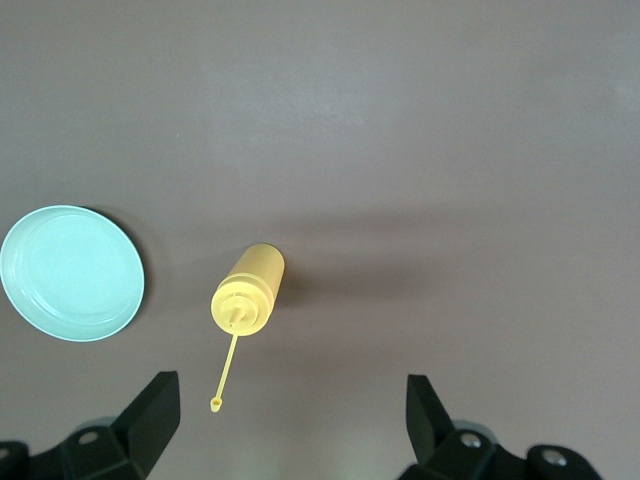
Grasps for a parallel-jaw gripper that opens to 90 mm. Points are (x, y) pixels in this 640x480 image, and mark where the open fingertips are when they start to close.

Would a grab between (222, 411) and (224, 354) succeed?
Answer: Yes

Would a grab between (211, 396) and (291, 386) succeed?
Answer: No

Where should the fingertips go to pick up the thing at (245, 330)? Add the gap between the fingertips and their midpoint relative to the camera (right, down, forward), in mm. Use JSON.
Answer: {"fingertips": [[207, 321], [287, 307]], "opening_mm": 90, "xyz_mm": [-81, 79, 418]}

